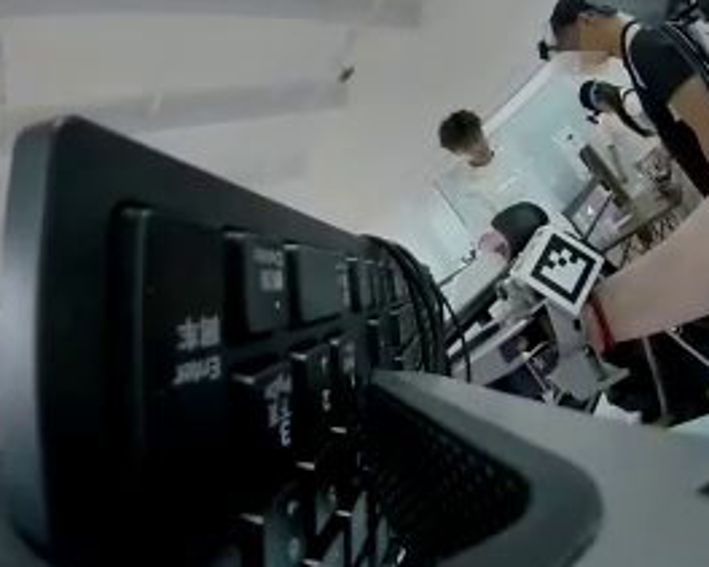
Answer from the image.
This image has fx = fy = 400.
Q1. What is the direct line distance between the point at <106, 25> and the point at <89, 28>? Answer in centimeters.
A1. ~11.5 cm

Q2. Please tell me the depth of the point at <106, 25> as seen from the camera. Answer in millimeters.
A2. ~2002 mm

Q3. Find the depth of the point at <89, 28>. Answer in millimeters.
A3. ~1941 mm

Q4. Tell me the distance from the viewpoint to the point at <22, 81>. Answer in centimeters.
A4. ~197.5 cm

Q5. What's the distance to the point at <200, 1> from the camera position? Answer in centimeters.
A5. ~222.0 cm

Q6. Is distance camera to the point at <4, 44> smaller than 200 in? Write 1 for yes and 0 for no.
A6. 1

